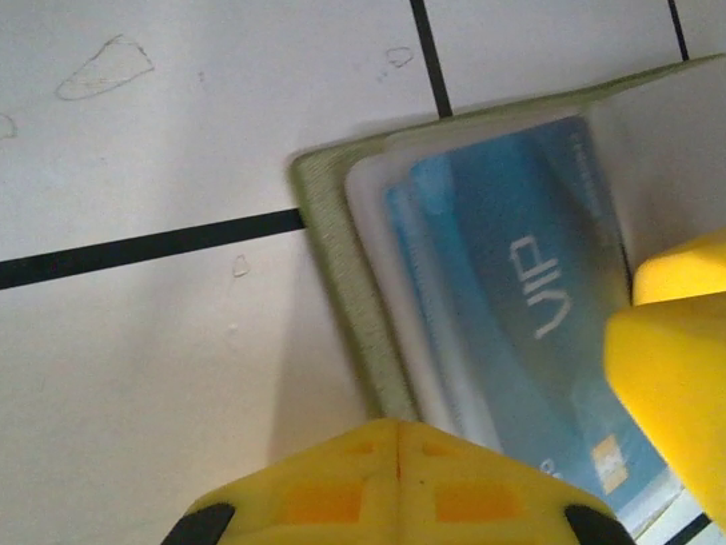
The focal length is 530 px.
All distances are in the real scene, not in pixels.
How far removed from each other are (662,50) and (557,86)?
5.2 centimetres

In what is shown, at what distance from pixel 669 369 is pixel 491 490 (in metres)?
0.038

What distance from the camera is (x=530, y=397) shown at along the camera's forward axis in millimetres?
104

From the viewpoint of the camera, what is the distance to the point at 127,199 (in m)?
0.084

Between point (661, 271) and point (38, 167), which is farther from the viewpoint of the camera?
point (661, 271)

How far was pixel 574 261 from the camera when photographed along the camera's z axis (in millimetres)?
112

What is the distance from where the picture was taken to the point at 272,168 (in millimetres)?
95

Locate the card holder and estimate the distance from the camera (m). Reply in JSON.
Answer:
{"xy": [342, 269], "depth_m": 0.098}

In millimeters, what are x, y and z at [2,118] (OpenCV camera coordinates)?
(-53, -22, 78)

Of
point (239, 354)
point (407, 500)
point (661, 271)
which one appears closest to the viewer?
point (407, 500)

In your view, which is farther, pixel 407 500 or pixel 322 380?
pixel 322 380

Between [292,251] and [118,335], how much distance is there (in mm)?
31

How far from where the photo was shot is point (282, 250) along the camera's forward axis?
0.094 metres

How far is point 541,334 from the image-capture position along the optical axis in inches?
4.17

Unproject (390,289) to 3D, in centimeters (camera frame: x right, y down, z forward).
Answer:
(0.5, 0.3, 9.7)

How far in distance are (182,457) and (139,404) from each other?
0.011m

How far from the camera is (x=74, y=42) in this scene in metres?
0.083

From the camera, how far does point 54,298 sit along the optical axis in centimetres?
7.8
